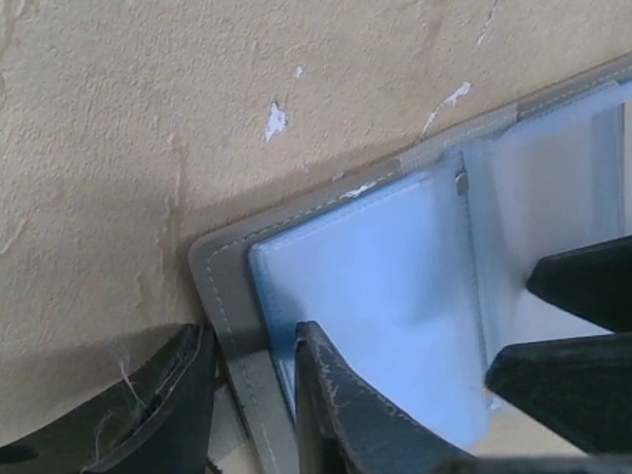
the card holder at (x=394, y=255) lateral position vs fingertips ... 1.5 inches right
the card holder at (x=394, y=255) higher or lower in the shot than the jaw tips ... higher
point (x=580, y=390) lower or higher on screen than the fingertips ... lower
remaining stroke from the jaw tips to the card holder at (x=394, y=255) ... 1.0 inches
